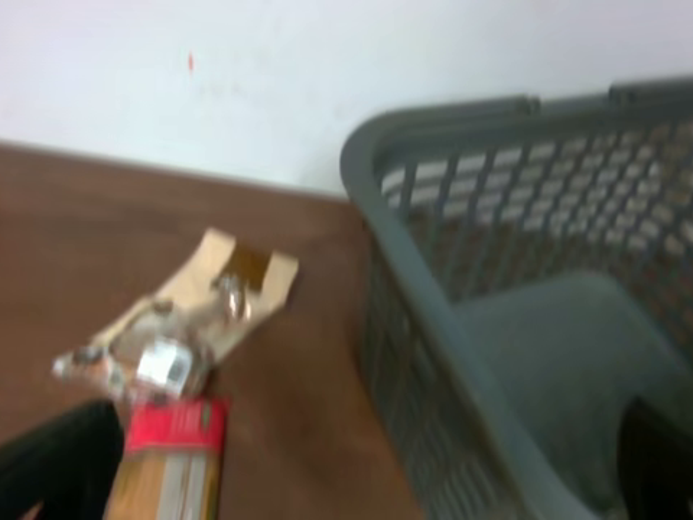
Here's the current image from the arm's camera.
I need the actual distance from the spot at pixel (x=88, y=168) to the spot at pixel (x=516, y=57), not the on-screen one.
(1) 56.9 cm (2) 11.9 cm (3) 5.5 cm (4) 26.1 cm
(1) 56.9 cm
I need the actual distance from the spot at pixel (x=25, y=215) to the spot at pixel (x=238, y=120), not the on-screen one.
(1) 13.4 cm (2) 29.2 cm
(2) 29.2 cm
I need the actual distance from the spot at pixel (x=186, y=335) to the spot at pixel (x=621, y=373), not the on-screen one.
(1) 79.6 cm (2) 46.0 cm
(2) 46.0 cm
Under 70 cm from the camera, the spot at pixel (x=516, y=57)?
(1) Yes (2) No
(1) Yes
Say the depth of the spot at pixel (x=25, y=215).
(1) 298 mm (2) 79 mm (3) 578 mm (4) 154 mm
(3) 578 mm
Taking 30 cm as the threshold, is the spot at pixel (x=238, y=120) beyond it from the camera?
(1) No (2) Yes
(2) Yes
